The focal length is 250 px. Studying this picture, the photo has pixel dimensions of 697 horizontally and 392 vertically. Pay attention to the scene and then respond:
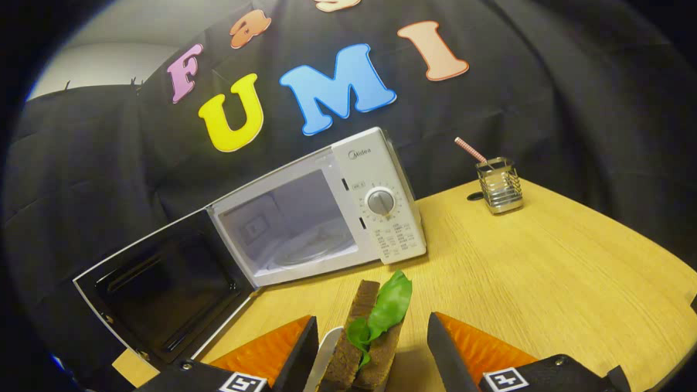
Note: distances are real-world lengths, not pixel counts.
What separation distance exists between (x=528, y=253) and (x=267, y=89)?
3.199 ft

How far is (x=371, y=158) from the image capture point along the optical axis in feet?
1.179

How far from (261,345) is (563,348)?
0.221 metres

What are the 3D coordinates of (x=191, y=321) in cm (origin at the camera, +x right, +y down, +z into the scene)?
(-30.0, 25.0, 34.5)

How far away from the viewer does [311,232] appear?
663mm

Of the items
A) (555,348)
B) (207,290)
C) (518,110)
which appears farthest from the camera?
(518,110)

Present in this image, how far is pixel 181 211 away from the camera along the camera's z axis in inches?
41.94

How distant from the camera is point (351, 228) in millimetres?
423

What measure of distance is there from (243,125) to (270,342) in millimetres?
976

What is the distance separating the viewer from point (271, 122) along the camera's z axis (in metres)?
0.877

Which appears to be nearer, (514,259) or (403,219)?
(514,259)

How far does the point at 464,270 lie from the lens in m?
0.302

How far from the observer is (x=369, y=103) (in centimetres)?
77.6

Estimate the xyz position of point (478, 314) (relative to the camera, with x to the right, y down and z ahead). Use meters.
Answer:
(0.133, 0.139, 0.210)

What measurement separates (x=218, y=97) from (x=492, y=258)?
1.143 metres

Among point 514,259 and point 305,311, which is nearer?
point 514,259

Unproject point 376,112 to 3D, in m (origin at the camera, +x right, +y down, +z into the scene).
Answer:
(0.085, -0.311, 0.776)

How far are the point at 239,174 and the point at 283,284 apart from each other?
1.979 feet

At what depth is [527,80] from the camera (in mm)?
588

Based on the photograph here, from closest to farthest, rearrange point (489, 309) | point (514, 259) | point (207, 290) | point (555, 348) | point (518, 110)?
point (555, 348) → point (489, 309) → point (514, 259) → point (207, 290) → point (518, 110)

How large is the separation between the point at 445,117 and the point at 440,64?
0.215 m

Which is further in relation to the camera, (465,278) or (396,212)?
(396,212)

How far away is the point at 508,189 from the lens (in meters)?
0.409
